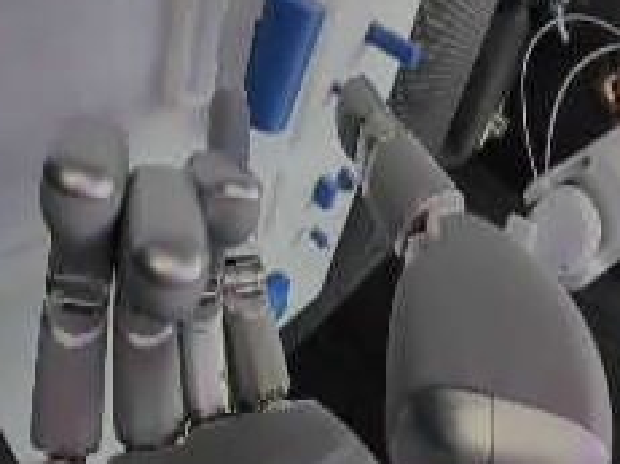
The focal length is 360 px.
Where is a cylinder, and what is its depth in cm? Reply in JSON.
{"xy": [280, 49], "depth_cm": 16.5}
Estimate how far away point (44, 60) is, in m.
0.110
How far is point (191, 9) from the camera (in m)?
0.151
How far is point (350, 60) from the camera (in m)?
0.266
